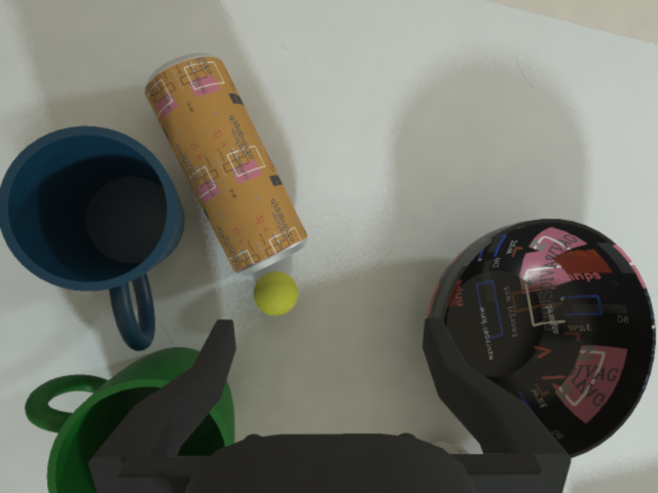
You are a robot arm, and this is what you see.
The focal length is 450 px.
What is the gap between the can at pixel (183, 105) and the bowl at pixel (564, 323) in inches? 3.5
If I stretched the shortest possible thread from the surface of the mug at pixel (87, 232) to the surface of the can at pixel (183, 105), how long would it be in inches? 0.4
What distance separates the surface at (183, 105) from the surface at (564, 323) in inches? 12.5
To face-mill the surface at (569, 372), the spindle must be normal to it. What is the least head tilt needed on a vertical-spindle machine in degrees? 50
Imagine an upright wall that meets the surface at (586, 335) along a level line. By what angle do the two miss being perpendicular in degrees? 55
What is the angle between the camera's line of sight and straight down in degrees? 10
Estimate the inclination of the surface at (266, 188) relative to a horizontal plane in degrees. 33
